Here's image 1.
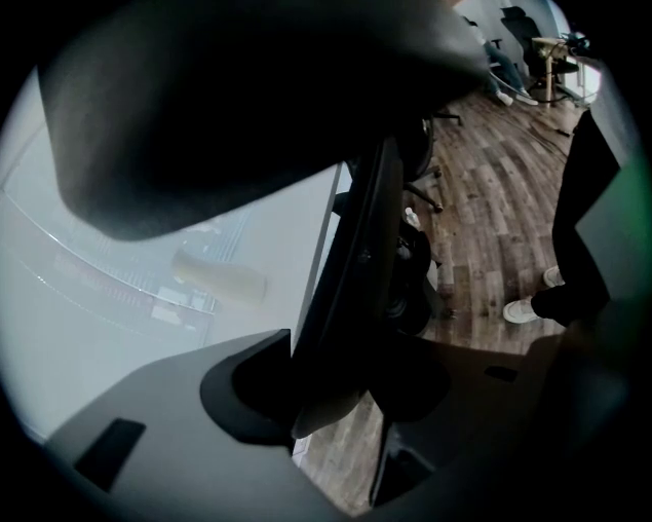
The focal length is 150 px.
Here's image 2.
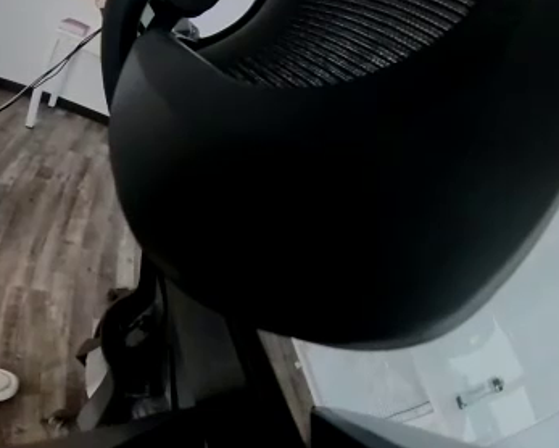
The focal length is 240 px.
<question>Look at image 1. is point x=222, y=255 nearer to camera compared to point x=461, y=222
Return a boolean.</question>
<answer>true</answer>
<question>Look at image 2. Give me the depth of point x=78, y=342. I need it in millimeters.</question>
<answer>736 millimetres</answer>
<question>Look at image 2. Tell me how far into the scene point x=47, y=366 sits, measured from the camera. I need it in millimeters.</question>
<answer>581 millimetres</answer>
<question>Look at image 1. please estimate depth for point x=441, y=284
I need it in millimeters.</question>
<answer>812 millimetres</answer>
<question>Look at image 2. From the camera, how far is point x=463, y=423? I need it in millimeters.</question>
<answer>806 millimetres</answer>
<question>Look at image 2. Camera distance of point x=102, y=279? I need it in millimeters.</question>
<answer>1032 millimetres</answer>
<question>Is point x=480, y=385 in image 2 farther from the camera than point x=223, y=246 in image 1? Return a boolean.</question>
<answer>true</answer>
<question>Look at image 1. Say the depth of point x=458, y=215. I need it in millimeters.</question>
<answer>858 millimetres</answer>
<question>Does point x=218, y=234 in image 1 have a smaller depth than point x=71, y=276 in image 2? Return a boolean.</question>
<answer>true</answer>
